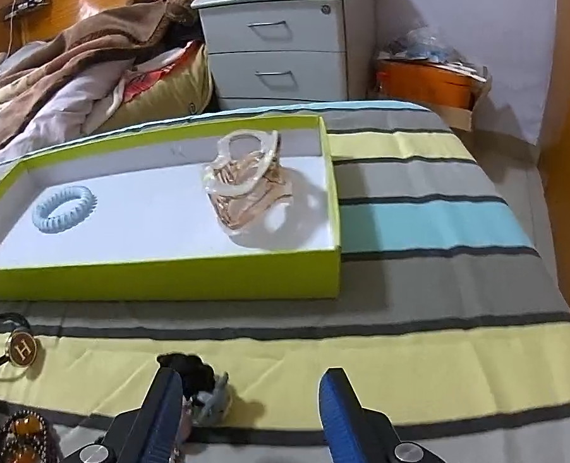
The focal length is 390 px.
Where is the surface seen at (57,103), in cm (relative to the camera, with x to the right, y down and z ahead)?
(-46.1, -28.4, 68.2)

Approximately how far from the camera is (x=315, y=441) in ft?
0.444

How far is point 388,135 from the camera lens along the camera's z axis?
322 mm

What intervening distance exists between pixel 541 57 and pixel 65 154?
1.381m

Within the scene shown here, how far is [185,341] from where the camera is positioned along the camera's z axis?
0.177 m

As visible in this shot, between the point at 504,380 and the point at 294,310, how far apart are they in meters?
0.108

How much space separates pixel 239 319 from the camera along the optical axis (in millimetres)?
185

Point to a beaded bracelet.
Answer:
(20,446)

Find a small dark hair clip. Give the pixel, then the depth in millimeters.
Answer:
(197, 383), 147 millimeters

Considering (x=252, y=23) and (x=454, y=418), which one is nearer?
(x=454, y=418)

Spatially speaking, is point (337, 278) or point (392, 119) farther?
point (392, 119)

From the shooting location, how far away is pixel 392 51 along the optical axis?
1154mm

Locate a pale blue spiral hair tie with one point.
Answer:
(66, 209)

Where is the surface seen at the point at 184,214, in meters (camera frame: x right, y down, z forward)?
(-0.067, -0.012, 0.254)

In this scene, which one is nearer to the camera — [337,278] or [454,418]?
[454,418]

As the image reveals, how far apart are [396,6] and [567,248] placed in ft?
2.969

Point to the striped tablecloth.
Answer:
[409, 364]

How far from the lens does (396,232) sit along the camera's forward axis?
22.5cm

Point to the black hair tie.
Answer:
(4, 348)

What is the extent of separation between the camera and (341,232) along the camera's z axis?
0.229 meters

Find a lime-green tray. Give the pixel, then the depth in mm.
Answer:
[150,280], 184 mm

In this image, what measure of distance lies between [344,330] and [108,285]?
122 millimetres

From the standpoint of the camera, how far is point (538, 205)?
103.6 centimetres
